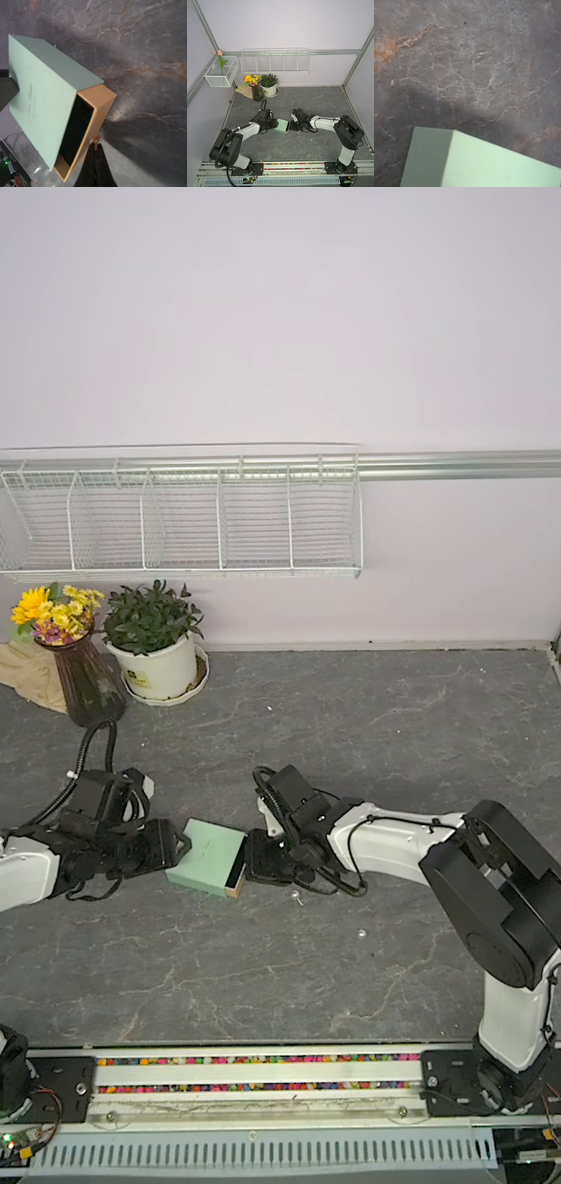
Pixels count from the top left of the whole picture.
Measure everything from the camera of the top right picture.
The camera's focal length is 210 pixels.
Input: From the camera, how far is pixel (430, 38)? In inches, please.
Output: 5.2 inches
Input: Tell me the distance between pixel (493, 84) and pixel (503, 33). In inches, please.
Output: 1.5 inches
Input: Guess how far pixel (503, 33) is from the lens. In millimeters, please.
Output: 176 millimeters
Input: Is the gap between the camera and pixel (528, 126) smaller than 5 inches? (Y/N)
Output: N
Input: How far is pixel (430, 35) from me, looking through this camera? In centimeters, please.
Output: 13.1 centimeters
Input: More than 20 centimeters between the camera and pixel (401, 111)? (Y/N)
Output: N
